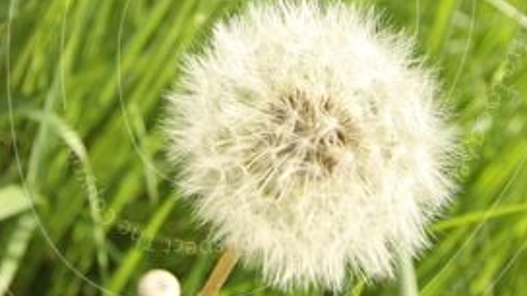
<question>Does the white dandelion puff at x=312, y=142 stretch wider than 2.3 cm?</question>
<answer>Yes</answer>
